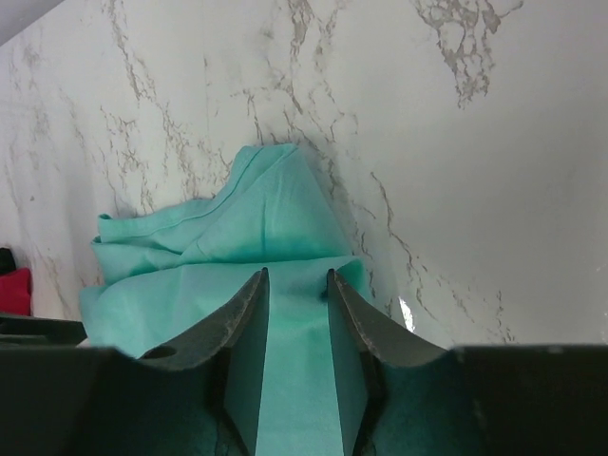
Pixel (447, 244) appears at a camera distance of 15cm.
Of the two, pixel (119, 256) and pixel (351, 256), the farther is pixel (119, 256).
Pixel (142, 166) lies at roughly 27cm from the camera.
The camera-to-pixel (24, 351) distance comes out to 3cm.
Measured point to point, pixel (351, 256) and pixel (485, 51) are 10cm apart.
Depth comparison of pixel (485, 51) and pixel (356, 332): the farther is pixel (485, 51).
